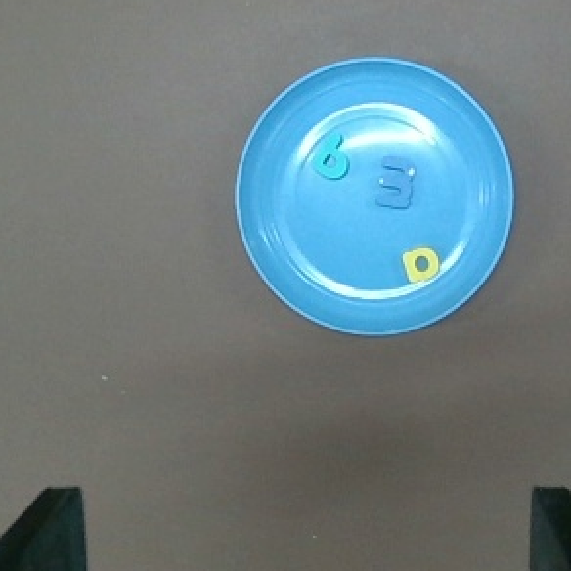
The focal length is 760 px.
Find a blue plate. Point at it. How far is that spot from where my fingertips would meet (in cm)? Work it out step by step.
Where the fingertips would meet: at (310, 504), depth ≈ 16.4 cm
Blue plate: at (376, 175), depth ≈ 55.4 cm
Ahead = object depth - fingertip depth = 55.4 - 16.4 = 39.0 cm
Right of the fingertips ≈ 2.4 cm
Down from the fingertips ≈ -9.3 cm
Distance = √(ahead² + right² + down²) = √(39.0² + 2.4² + (-9.3)²) = 40.2 cm
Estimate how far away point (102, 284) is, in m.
0.574
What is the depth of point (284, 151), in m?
0.551
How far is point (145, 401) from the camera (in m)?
0.577
